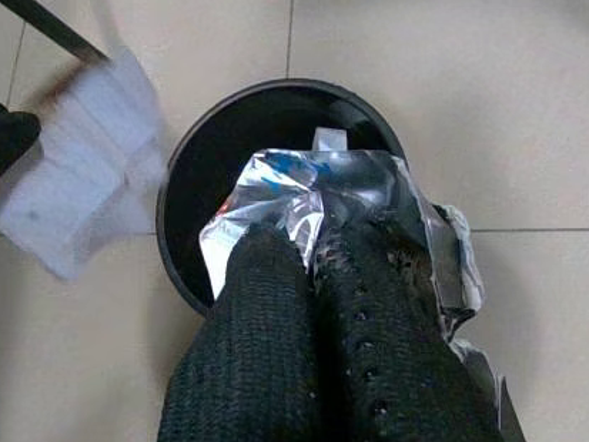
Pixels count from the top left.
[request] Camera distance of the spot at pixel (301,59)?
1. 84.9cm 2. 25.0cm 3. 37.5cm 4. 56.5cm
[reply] 1
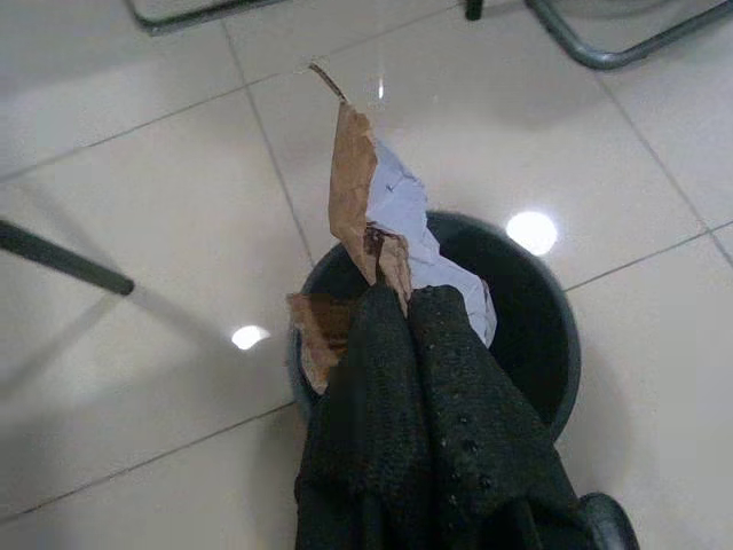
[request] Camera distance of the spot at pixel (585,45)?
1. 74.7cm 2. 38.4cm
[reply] 1
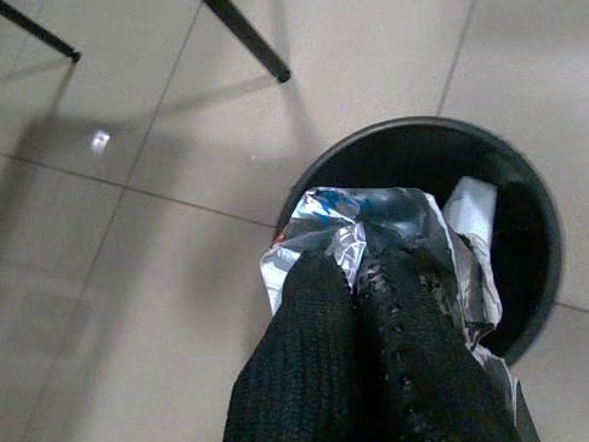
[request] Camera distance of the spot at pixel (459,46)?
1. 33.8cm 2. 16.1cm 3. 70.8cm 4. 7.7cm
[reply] 3
